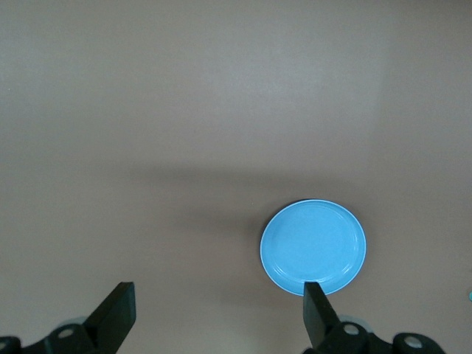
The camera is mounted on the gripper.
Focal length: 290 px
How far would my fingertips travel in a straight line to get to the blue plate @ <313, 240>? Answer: 42.1 centimeters.
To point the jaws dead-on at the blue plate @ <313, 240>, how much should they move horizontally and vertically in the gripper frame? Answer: Right 15.5 centimeters and down 8.7 centimeters.
